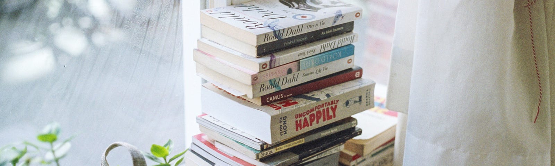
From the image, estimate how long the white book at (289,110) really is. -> ~0.230 metres.
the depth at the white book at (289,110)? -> ~1.067 metres.
